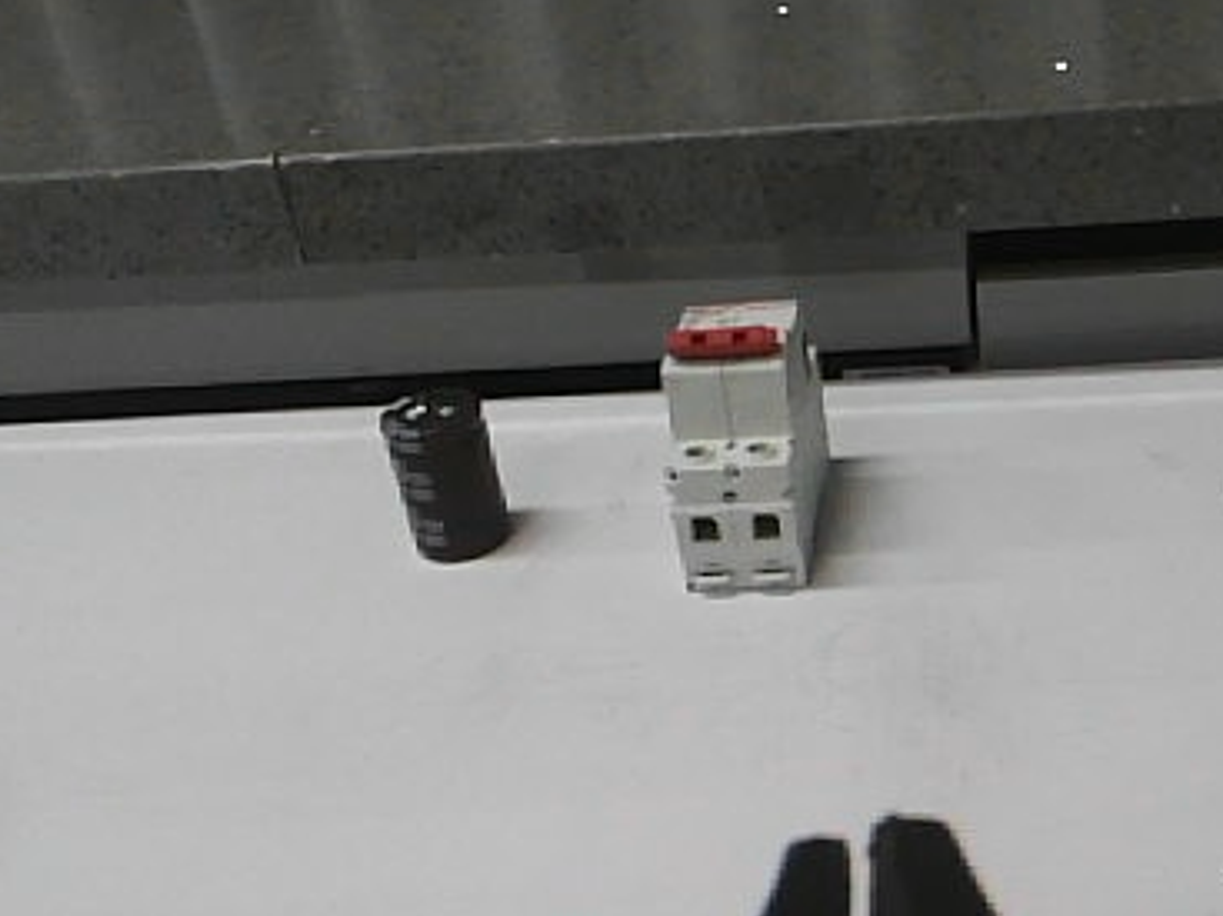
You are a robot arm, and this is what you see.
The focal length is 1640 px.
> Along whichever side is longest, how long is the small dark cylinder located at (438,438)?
51 millimeters
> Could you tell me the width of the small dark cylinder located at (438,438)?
27 millimeters
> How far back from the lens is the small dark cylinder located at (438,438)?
479 millimeters
